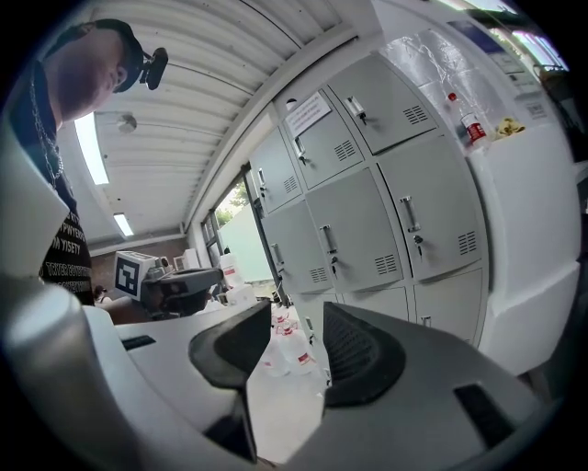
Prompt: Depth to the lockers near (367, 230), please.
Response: Roughly 45.3 centimeters.

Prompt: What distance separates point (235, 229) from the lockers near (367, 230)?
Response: Roughly 250.3 centimeters.

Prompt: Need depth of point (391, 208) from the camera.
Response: Roughly 40.8 centimeters.

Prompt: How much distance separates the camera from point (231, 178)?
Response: Roughly 223.8 centimeters.

